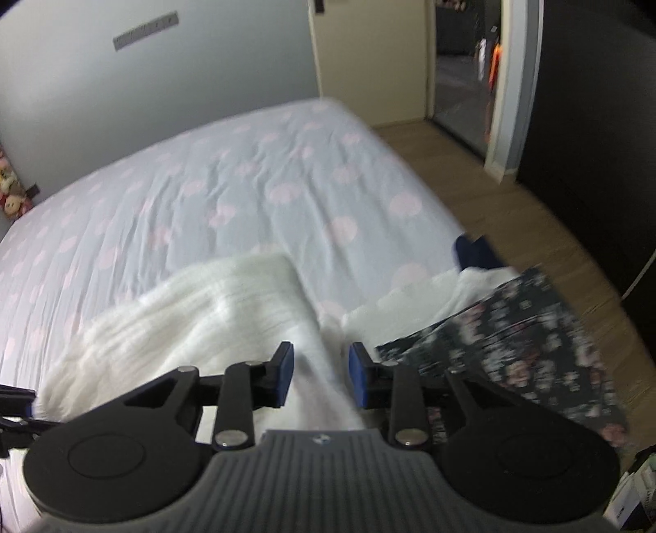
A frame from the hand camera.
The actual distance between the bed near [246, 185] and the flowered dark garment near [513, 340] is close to 0.618 metres.
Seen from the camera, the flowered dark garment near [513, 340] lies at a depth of 0.237 metres.
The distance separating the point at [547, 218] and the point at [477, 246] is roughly 1.188 metres.
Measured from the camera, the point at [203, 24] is 1.119 metres away.
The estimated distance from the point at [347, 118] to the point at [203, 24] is 1.126 metres.
